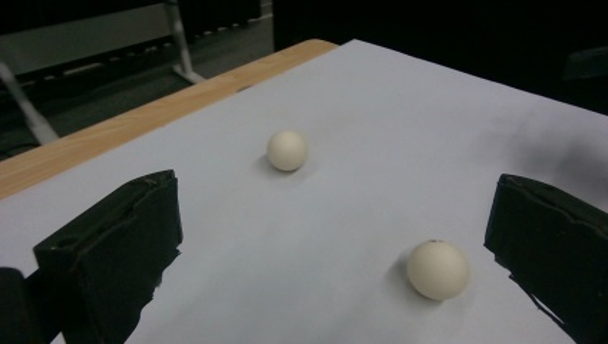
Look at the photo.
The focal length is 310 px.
What depth does the camera see the spot at pixel (145,185) at? (Unit: mm)
74 mm
Which would the camera see as farther away: the spot at pixel (30,240) or the spot at pixel (208,29)?
the spot at pixel (208,29)
What is the distance between the spot at pixel (145,271) and the spot at pixel (208,29), measured point to point? (Unit: mm)
2510 mm
Check whether the distance from the camera to the spot at pixel (19,70) exceeds 900 mm. Yes or no?
yes
Give the depth of the spot at pixel (129,76) relative to the camera. (Unit: mm)
1836 mm
